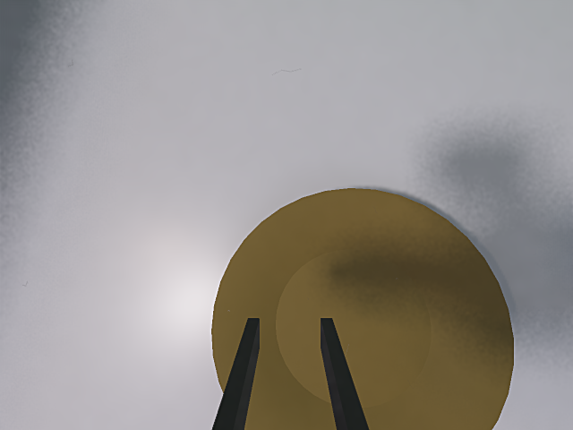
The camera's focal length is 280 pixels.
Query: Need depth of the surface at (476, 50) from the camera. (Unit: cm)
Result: 18.3 cm
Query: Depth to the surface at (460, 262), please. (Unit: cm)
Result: 15.5 cm
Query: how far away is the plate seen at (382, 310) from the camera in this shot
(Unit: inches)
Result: 6.6 in
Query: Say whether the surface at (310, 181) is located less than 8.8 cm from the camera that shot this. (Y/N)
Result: N
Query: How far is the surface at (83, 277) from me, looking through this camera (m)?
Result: 0.193 m
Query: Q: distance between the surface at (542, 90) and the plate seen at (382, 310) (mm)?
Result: 170 mm
